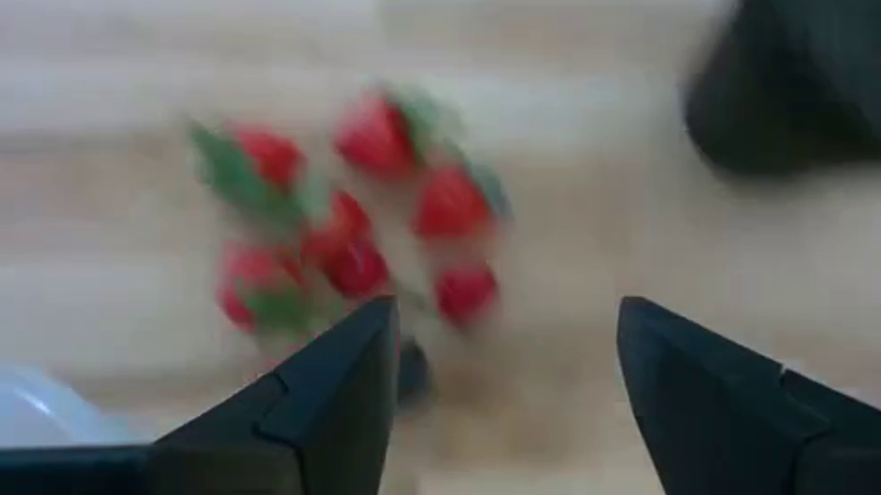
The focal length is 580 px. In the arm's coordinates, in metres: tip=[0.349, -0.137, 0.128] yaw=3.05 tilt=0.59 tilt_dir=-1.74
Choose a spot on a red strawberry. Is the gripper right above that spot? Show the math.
Red strawberry: pixel (465, 285)
Spot straight below the gripper: (482, 343)
Error right in the image ≈ -0.007 m
Error up in the image ≈ 0.024 m
Image right, in the arm's axes = (cos(yaw), sin(yaw)) = (cos(3.05), sin(3.05)) = (-0.996, 0.091)
Image up, in the arm's axes = (-sin(yaw), cos(yaw)) = (-0.091, -0.996)
Move = error right * image right + error up * image up = -0.007 * (-0.996, 0.091) + 0.024 * (-0.091, -0.996) = (0.005, -0.025) m
Target = tip + move = (0.349, -0.137) + (0.005, -0.025) = (0.354, -0.162) m
Length of the move = sqrt(0.005^2 + (-0.025)^2) = 0.025 m
Lined up (within 0.02 m)? 0.025 >= 0.02, so no
